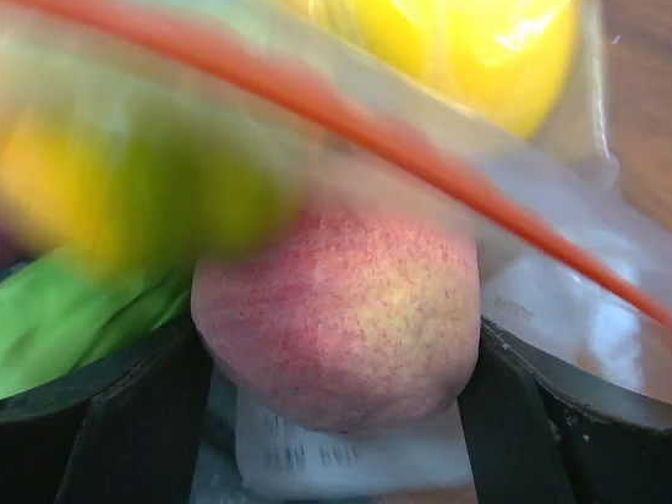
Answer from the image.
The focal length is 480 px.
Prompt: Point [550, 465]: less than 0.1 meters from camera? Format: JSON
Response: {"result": true}

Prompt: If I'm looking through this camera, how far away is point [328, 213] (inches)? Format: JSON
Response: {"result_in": 4.2}

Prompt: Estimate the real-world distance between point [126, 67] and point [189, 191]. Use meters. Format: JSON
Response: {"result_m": 0.026}

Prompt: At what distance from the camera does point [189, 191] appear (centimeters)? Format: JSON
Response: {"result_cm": 9.9}

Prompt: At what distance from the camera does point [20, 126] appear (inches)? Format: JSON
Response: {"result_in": 3.6}

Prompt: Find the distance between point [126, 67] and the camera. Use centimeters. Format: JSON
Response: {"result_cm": 9.0}

